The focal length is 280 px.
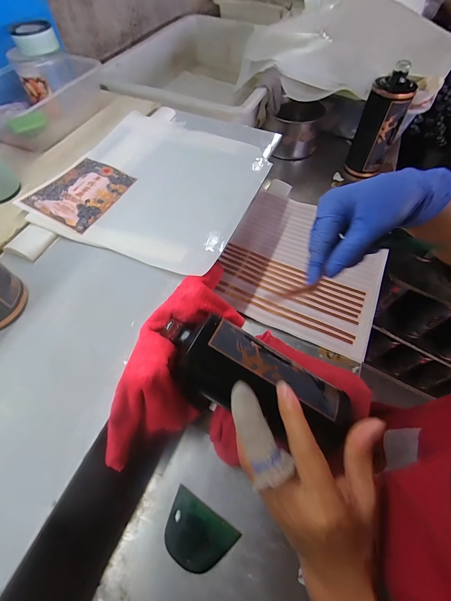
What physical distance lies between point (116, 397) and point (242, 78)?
809mm

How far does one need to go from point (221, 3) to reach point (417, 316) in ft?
3.835

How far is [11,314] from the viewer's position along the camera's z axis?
308 mm

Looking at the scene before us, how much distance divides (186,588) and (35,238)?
43.9 centimetres

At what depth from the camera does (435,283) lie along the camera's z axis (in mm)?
618

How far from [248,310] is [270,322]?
4.0cm

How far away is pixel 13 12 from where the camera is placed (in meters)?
0.469

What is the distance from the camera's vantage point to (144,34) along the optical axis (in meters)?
0.764

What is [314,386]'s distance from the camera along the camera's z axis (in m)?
0.269

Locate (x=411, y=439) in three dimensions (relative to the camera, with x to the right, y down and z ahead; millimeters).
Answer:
(196, 146, 293)

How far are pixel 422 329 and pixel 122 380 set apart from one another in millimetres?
773

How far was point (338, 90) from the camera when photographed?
0.583 metres

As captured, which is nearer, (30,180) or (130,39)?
(30,180)

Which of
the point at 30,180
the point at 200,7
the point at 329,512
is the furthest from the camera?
the point at 200,7

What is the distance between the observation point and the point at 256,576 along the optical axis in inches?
11.49

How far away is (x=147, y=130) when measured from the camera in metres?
0.504

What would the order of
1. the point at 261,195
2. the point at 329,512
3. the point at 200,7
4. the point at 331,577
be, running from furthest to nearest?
the point at 200,7 → the point at 261,195 → the point at 331,577 → the point at 329,512

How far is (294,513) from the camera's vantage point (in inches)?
7.45

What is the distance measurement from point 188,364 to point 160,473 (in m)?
0.166

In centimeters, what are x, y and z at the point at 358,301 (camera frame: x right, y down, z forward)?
(21.9, 0.2, 45.9)

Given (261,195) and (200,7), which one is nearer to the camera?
(261,195)

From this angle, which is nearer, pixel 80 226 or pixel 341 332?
pixel 80 226

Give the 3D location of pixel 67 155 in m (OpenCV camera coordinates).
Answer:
(-0.268, -0.247, 0.473)
